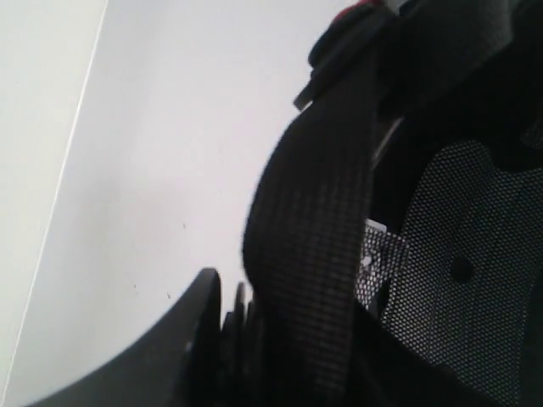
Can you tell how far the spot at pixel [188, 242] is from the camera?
30.0 inches

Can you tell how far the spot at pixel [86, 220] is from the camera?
33.4 inches

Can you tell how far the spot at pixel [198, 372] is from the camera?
3.3 inches

